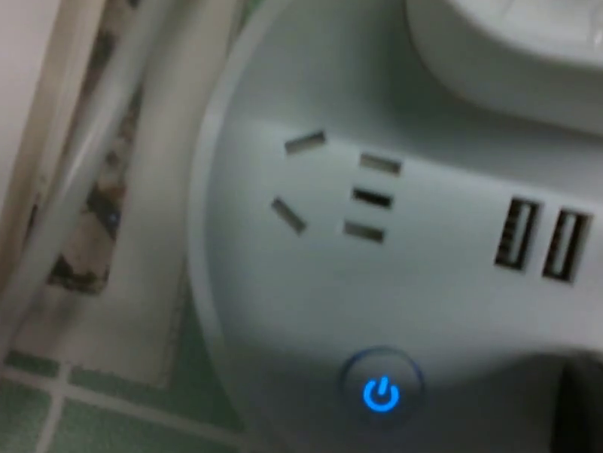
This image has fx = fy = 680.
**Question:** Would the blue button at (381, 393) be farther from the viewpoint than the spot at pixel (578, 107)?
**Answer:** Yes

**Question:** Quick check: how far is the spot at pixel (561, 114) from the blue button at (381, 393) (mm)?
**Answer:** 60 mm

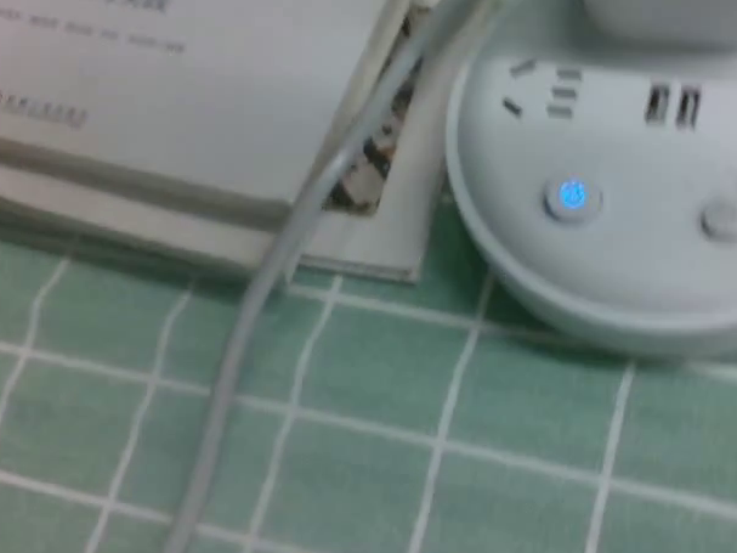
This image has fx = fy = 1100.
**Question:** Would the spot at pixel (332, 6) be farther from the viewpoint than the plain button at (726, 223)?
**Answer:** Yes

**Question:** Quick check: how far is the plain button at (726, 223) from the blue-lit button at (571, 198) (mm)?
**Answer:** 43 mm

